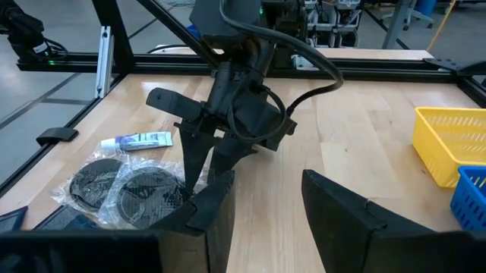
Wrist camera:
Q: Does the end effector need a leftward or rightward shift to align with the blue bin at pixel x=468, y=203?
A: Right for the blue bin at pixel x=468, y=203.
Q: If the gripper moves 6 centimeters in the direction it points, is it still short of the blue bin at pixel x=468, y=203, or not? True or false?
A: True
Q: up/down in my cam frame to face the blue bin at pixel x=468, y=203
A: Down.
